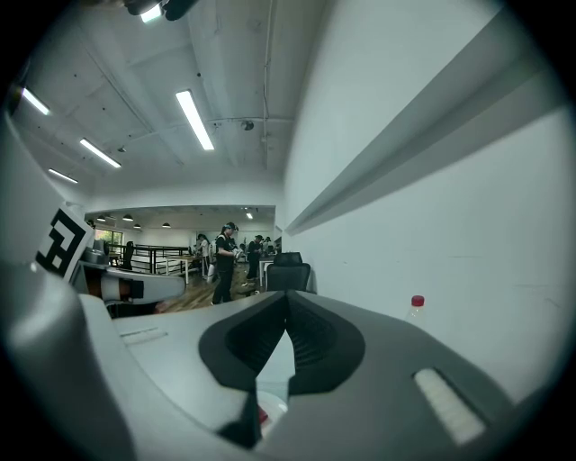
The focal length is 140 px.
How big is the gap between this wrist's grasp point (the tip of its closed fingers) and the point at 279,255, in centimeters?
161.7

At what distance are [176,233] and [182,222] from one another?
1.578 ft

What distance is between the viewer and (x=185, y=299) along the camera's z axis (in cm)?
222.9

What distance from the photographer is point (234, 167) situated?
334.6 cm

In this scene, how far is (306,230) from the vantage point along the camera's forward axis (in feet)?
6.227

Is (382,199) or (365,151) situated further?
(382,199)

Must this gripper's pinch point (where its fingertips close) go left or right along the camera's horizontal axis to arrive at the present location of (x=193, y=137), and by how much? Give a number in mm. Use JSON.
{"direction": "left", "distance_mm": 1959}

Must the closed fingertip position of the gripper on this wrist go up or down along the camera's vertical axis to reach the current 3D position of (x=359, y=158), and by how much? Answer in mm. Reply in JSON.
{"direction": "up", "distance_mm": 363}

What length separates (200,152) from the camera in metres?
2.730

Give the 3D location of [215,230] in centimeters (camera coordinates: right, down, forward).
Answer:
(-272.1, 13.8, 477.3)

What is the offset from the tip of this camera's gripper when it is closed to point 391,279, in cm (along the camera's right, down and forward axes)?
(48.4, 18.8, 41.0)

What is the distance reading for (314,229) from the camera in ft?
5.181

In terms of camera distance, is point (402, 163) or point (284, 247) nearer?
point (402, 163)

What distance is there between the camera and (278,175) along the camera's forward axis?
11.271 feet

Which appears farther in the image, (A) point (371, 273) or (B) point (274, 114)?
(B) point (274, 114)

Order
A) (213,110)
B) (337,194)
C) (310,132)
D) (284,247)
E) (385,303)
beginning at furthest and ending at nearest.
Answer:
(284,247), (213,110), (310,132), (337,194), (385,303)

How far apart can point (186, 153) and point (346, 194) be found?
3.751 m

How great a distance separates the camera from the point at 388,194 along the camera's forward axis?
54.4cm

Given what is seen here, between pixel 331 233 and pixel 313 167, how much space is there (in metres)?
0.582

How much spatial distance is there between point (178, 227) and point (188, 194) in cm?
242.6

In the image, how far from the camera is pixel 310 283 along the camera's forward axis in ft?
5.469

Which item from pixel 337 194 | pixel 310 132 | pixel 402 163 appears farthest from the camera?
pixel 310 132

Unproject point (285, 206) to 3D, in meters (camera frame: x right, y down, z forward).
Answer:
(-0.042, -0.436, 2.837)

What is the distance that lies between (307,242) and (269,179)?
2240 mm

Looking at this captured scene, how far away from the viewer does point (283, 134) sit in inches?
87.38

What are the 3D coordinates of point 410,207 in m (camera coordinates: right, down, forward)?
(0.488, -0.078, 0.427)

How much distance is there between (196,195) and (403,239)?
4.021 meters
